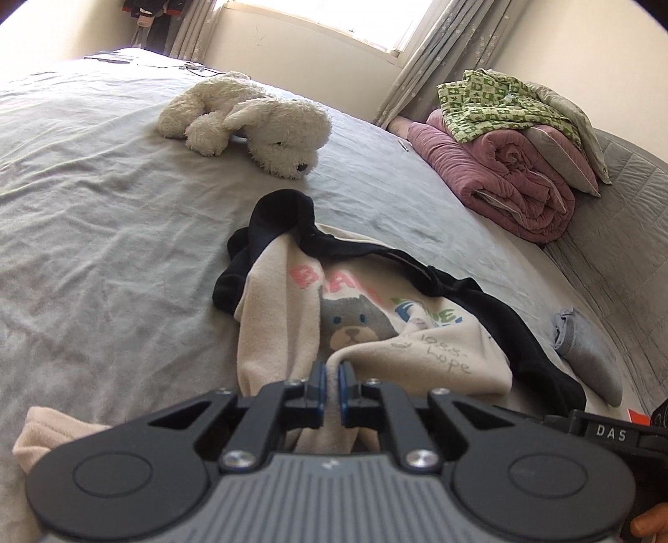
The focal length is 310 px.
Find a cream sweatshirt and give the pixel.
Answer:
(292,317)

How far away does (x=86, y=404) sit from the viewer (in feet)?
0.39

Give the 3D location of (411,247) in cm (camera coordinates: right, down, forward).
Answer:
(11.6, -6.7, 43.0)

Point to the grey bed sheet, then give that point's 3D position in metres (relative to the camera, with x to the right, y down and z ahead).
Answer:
(104,217), at (-0.198, -0.067, 0.215)

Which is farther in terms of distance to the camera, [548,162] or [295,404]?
[548,162]

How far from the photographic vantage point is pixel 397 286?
324 millimetres

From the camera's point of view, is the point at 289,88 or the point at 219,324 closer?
the point at 219,324

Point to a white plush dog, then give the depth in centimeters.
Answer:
(254, 121), 35.6 centimeters

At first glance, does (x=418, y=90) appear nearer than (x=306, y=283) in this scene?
No

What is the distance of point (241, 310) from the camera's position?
195mm

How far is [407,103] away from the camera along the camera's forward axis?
186.7cm

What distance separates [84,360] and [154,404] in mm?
51

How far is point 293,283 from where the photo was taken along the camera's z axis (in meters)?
0.23

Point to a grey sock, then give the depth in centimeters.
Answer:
(588, 346), 40.1 centimeters

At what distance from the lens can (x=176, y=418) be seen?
0.08m

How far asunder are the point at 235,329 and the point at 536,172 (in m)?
1.04

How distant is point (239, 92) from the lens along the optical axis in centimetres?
40.0

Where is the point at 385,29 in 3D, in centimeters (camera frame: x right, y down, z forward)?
(42.7, -203.7, 172.8)

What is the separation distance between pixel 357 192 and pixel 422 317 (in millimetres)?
299

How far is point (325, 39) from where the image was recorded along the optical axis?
5.524 ft

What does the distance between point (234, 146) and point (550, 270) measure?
0.89 meters
